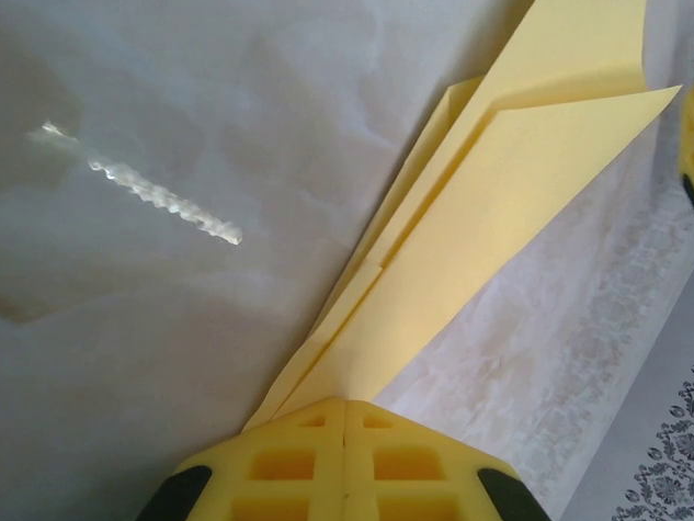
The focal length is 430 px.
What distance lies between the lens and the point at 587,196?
0.154 metres

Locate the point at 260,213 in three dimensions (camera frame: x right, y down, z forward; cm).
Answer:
(-1.2, -0.7, 6.2)

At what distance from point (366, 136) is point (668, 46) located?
0.149 metres

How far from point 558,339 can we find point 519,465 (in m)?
0.086

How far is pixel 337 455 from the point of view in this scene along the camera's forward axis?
0.066 metres

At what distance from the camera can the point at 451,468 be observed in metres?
0.064

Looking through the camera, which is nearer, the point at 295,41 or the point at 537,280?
the point at 295,41

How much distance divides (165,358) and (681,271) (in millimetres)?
485

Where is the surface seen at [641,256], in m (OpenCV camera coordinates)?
(0.175, -0.003, 0.256)

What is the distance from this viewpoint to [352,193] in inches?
2.88

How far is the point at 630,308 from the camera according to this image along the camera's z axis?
0.297m

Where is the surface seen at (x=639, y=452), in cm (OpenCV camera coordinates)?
(36.7, 24.1, 53.9)

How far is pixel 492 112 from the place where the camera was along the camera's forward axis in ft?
0.280

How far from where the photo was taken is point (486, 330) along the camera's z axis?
134 mm

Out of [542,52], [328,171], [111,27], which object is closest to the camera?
[111,27]

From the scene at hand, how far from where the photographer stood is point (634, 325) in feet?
1.084

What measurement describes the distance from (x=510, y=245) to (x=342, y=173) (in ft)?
0.197

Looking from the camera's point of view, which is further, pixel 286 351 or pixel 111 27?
pixel 286 351

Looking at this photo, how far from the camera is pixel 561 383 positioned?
233 millimetres

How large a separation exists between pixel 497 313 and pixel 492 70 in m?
0.076

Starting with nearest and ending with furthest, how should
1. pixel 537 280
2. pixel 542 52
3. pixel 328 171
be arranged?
1. pixel 328 171
2. pixel 542 52
3. pixel 537 280

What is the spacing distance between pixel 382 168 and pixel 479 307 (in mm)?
65
